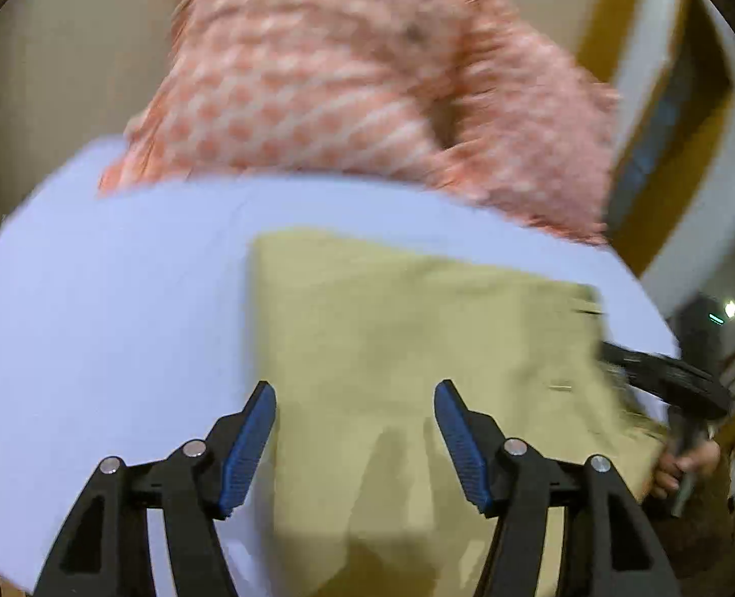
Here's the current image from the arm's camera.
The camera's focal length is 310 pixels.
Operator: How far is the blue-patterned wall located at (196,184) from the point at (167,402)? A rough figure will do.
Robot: not in this picture
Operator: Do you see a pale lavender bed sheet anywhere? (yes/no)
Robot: yes
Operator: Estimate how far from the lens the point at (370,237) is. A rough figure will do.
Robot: 298 mm
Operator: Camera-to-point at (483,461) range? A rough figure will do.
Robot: 71 mm
